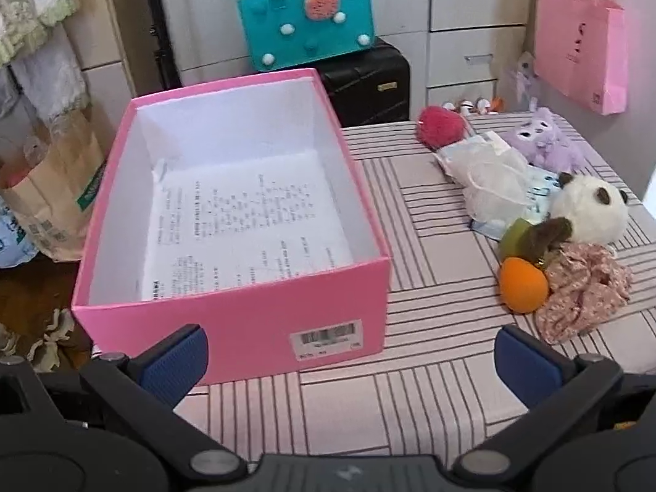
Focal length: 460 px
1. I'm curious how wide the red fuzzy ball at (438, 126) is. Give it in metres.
0.06 m.
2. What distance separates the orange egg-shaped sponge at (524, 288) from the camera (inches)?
14 in.
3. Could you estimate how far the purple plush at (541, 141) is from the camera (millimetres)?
498 mm.
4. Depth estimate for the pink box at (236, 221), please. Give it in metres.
0.46 m.
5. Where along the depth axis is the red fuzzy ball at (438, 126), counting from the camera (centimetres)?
53 cm.
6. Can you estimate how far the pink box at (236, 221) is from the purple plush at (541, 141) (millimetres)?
353 mm.
